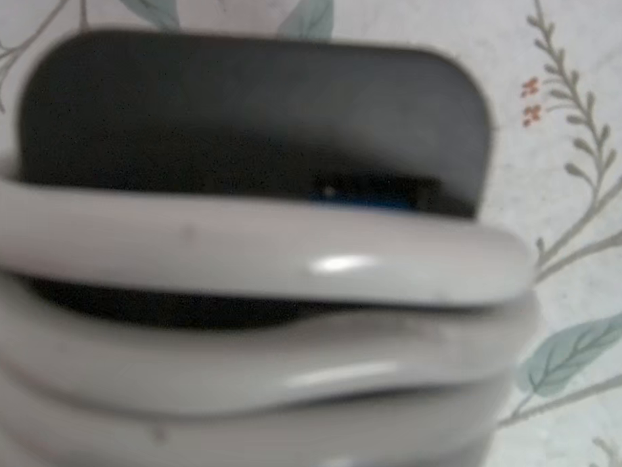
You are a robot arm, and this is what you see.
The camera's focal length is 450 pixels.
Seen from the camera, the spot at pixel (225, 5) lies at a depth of 10 centimeters.
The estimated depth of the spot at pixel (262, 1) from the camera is 10 centimeters.
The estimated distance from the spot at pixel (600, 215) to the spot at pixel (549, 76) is 3 centimeters.
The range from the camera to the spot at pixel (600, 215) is 10 centimeters.
